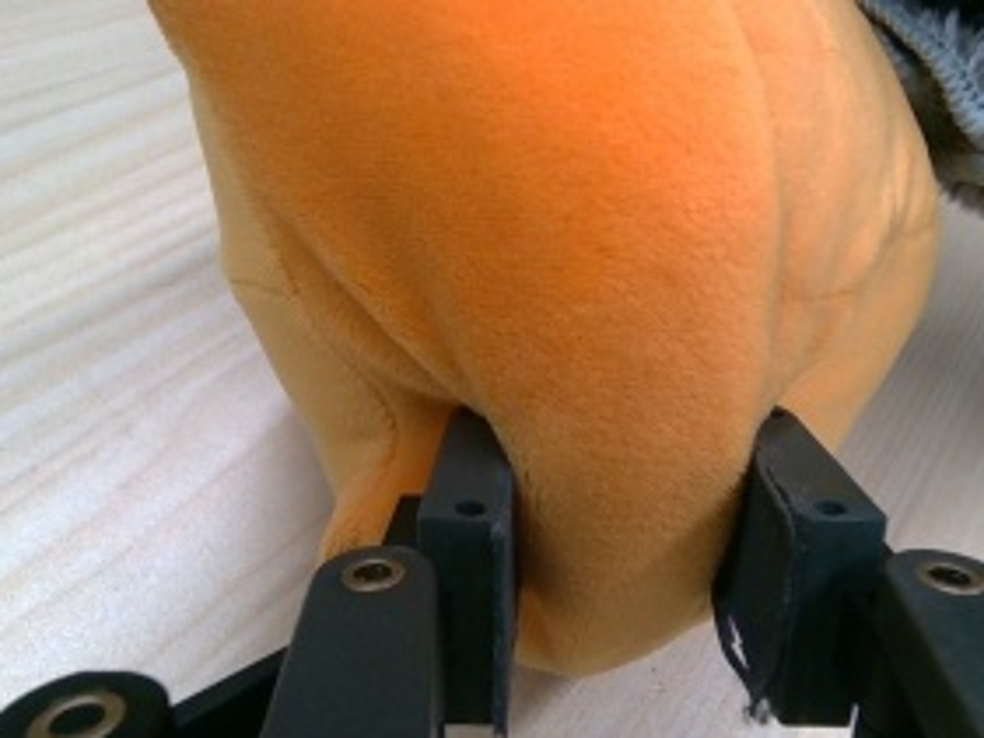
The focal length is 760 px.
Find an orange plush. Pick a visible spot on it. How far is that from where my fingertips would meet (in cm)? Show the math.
Where the fingertips would meet: at (614, 470), depth ≈ 11.4 cm
Orange plush: at (579, 201), depth ≈ 7.3 cm
Ahead = object depth − fingertip depth = 7.3 − 11.4 = -4.1 cm
Right of the fingertips ≈ -0.7 cm
Down from the fingertips ≈ -2.8 cm
Total distance = √(ahead² + right² + down²) = √((-4.1)² + (-0.7)² + (-2.8)²) = 5.0 cm
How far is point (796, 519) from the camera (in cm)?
7.5
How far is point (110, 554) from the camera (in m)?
0.135
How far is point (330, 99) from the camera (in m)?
0.072
